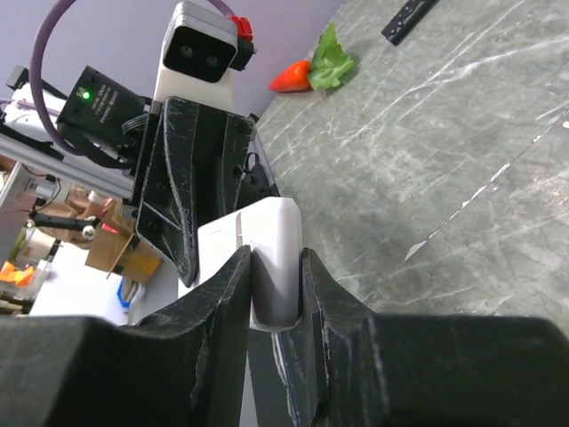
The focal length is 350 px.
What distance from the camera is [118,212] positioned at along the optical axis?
0.808 meters

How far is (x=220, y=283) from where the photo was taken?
10.1 cm

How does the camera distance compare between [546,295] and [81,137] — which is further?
[81,137]

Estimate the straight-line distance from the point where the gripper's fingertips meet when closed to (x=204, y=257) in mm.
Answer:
66

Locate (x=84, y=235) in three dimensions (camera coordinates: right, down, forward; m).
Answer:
(-0.776, 0.088, 1.301)

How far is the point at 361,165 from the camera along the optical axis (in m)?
0.403

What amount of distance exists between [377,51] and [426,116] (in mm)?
174

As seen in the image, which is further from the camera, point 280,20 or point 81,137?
point 280,20

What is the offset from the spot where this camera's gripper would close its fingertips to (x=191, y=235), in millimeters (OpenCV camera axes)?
(-54, -4, 60)

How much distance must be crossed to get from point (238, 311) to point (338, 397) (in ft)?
0.167

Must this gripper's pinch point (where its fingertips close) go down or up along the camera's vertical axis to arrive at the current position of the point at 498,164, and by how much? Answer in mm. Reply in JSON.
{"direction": "up", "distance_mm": 55}

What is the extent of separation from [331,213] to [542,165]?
0.702 ft

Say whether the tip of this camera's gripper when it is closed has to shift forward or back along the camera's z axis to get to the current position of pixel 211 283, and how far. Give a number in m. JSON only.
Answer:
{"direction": "back", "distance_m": 0.048}

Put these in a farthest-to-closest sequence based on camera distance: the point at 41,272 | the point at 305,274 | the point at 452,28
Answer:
the point at 41,272 > the point at 452,28 > the point at 305,274

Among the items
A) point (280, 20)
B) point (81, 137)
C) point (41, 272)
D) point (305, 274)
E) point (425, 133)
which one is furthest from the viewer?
point (41, 272)

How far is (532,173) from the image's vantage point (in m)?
0.246

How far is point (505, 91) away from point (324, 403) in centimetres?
31.9

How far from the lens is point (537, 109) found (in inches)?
10.34

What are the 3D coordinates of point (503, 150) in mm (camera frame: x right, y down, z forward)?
(166, -48, 271)

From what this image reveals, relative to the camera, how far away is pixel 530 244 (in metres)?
0.229

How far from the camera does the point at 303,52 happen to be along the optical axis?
2.307 feet

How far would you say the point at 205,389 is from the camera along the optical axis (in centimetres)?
6.5

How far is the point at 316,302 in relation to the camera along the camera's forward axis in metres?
0.087

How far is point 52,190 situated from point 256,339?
27.08 inches

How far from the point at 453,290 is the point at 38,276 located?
2.804m

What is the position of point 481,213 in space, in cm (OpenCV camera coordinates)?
(14.5, 0.2, 26.4)

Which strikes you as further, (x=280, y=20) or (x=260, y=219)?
(x=280, y=20)
